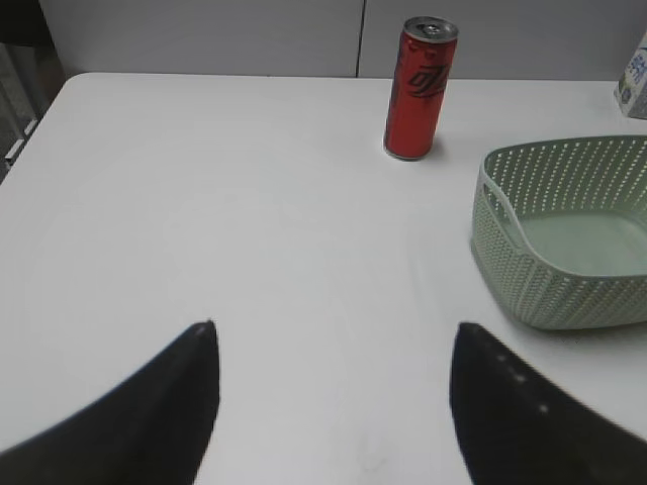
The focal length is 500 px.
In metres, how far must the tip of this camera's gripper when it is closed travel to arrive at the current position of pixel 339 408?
0.250

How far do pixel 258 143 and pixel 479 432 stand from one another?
0.503m

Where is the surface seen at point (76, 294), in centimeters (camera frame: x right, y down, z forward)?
(-20.5, 5.7, 41.7)

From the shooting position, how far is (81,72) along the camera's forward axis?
67.7cm

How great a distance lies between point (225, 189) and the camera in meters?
0.516

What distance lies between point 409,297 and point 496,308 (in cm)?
7.1

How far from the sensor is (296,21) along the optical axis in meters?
0.642

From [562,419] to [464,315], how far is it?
34.2cm

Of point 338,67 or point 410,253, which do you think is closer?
point 410,253

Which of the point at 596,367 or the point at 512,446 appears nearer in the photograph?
the point at 512,446

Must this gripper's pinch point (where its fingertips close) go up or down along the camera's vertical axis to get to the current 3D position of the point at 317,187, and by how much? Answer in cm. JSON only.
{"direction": "up", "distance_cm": 7.6}

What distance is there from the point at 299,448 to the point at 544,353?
19.9 centimetres

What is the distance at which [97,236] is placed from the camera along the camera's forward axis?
0.463 m

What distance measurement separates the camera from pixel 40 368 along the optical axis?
0.368 metres

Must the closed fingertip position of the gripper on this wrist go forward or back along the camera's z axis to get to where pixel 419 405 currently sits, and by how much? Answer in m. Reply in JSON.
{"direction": "forward", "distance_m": 0.234}

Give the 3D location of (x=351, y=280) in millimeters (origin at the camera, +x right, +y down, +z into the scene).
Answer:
(24, 47, 432)

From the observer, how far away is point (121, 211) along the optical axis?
1.601 ft

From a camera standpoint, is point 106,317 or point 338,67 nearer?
point 106,317

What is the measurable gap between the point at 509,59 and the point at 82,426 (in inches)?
28.98

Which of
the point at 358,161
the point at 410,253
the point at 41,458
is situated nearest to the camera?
the point at 41,458

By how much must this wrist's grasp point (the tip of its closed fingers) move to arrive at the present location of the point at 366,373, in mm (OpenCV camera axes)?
(29, 74, 251)

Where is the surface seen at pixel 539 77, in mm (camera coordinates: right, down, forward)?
(309, -213, 719)

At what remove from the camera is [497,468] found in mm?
92

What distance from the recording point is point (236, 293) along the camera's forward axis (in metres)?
0.420

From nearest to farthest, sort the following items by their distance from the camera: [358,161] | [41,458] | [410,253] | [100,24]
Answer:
1. [41,458]
2. [410,253]
3. [358,161]
4. [100,24]

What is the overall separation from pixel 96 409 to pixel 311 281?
35.2 centimetres

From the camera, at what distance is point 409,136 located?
546 mm
